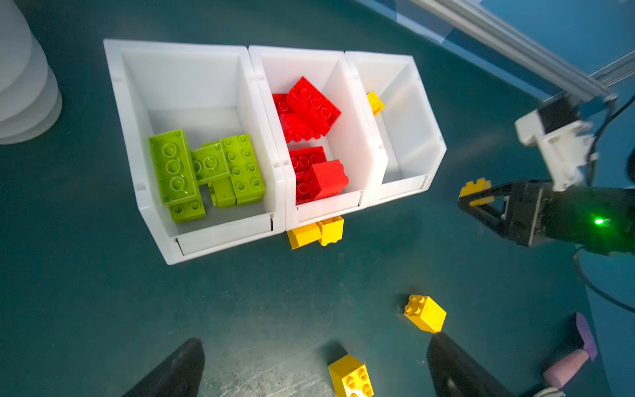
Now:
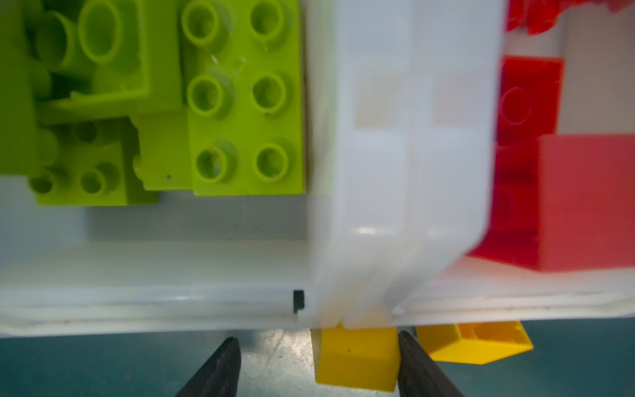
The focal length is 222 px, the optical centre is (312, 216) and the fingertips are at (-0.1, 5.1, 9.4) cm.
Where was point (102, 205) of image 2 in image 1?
[197, 214]
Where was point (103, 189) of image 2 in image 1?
[199, 207]
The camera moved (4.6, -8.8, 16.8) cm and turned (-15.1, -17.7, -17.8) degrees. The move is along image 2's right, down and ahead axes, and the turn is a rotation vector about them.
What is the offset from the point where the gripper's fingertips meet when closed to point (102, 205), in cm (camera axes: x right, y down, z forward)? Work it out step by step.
In image 1: (197, 214)
Lens distortion: small
With the camera's turn undone = (197, 214) rotated by (15.1, 17.7, 17.8) degrees = (284, 134)
Shift in x = 284 − 102 = 182 px
Pixels from centre = 284 − 312 = -28 px
Depth = (focal length × move right − pixels from centre × move ahead) / shift = (222 × 4.6 − (-28) × 16.8) / 182 = (1021.2 − (-470.4)) / 182 = 1491.6 / 182 = 8.2 cm
Right of the camera = (x − centre x) × depth / focal length = (102 − 312) × 8.2 / 222 = -7.8 cm
Down from the camera = (y − centre y) × depth / focal length = (205 − 216) × 8.2 / 222 = -0.4 cm
From the fingertips = (right, down, depth) − fingertips = (-7.8, -0.4, 8.2) − (-0.1, 5.1, 9.4) = (-7.7, -5.5, -1.2) cm
If I closed now, would that point be between the fingertips? no
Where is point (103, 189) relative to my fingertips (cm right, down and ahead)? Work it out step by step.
In image 1: (199, 207)
Lens distortion: small
With the camera's turn undone = (199, 207) rotated by (15.1, 17.7, 17.8) degrees = (287, 127)
Shift in x = 287 − 103 = 184 px
Pixels from centre = 287 − 312 = -25 px
Depth = (focal length × move right − pixels from centre × move ahead) / shift = (222 × 4.6 − (-25) × 16.8) / 184 = (1021.2 − (-420)) / 184 = 1441.2 / 184 = 7.8 cm
Right of the camera = (x − centre x) × depth / focal length = (103 − 312) × 7.8 / 222 = -7.3 cm
Down from the camera = (y − centre y) × depth / focal length = (189 − 216) × 7.8 / 222 = -0.9 cm
From the fingertips = (right, down, depth) − fingertips = (-7.3, -0.9, 7.8) − (-0.1, 5.1, 9.4) = (-7.2, -6.0, -1.6) cm
If I closed now, would that point be between the fingertips? no
